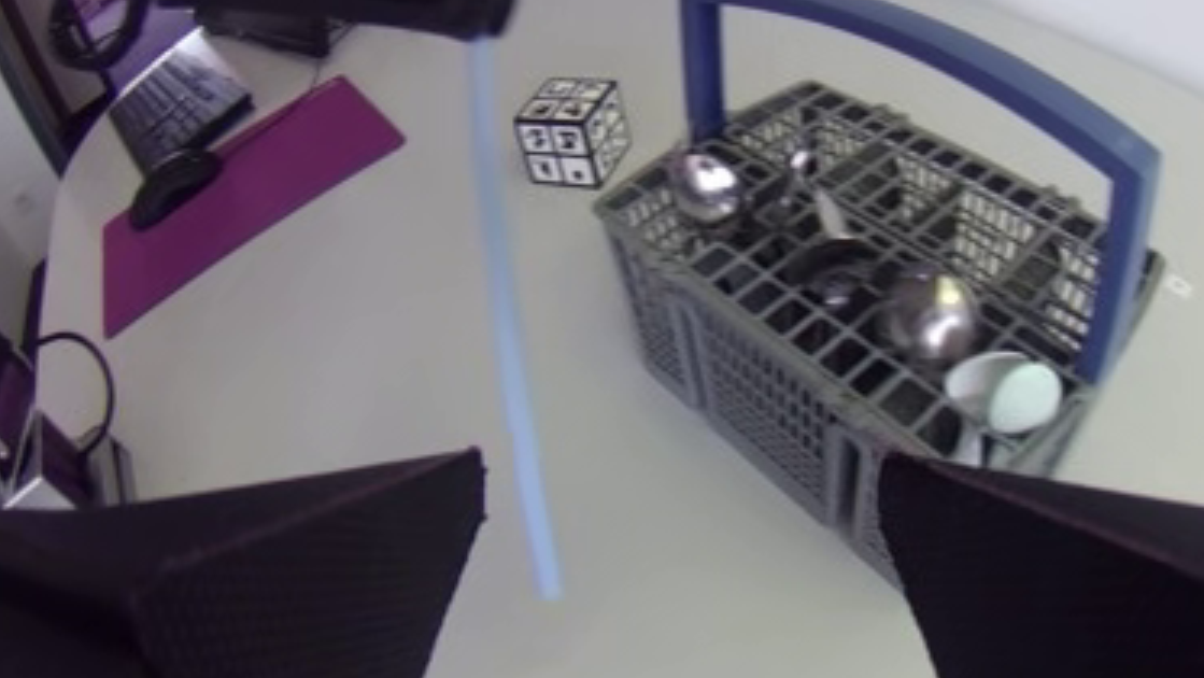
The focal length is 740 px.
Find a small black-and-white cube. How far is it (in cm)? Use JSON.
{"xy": [572, 124], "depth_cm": 51.0}
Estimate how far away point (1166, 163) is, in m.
0.48
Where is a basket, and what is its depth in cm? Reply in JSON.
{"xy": [753, 337], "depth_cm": 27.0}
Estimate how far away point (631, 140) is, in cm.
57.8
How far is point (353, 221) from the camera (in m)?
0.57
